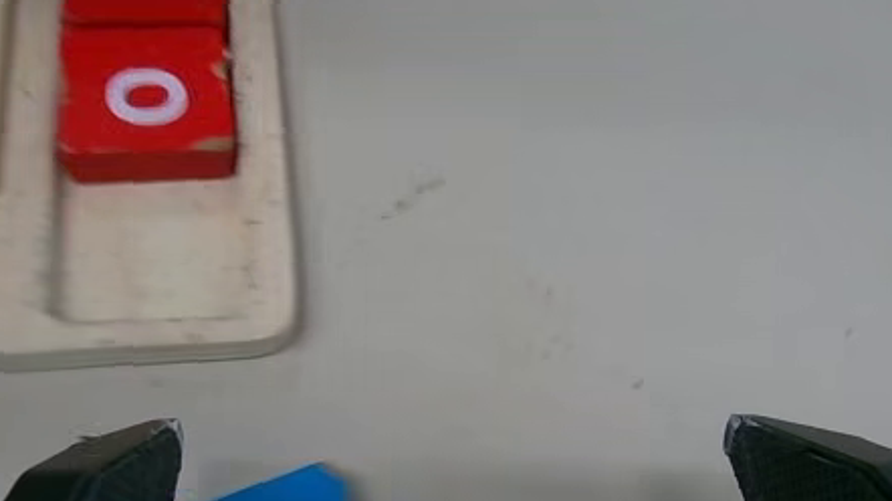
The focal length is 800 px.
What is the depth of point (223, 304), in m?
0.14
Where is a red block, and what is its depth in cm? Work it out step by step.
Location: (146, 108)
Endpoints: (59, 106), (233, 106)
Size in pixels = 233 − 59 = 174 px
Physical size ≈ 3.1 cm
Distance from the camera = focal length × physical size ÷ size in pixels = 800 × 3.1 ÷ 174 = 14.3 cm
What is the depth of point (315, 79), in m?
0.16
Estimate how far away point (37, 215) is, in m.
0.14
